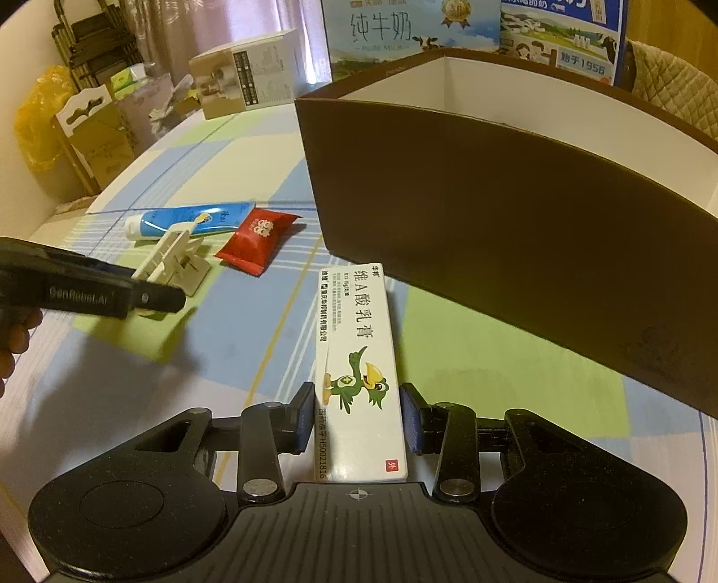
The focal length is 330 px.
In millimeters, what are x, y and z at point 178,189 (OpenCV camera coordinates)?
(-221, -149, 354)

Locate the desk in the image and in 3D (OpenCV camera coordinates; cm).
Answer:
(494, 358), at (7.9, 2.8, 18.1)

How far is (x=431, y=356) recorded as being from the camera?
187 millimetres

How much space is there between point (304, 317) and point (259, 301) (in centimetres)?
3.8

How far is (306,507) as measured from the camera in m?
0.053

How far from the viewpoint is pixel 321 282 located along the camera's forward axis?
17.0 centimetres

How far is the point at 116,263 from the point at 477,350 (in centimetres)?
34.1

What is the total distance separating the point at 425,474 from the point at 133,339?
8.76 inches

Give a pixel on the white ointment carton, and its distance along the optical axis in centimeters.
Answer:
(357, 358), 14.1 centimeters

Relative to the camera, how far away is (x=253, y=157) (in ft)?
1.227

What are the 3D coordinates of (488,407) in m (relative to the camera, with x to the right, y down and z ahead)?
(0.069, 0.051, 0.164)

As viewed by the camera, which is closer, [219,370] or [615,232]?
[615,232]

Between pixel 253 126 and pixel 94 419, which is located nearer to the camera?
pixel 94 419

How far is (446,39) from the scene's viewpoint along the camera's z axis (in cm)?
37.6

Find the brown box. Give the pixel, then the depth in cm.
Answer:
(516, 233), 14.6 cm

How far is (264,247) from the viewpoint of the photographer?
0.246 meters

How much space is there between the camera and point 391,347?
143mm

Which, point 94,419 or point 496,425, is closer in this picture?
point 496,425

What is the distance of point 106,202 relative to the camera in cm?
37.9

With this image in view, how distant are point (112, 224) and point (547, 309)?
1.508ft
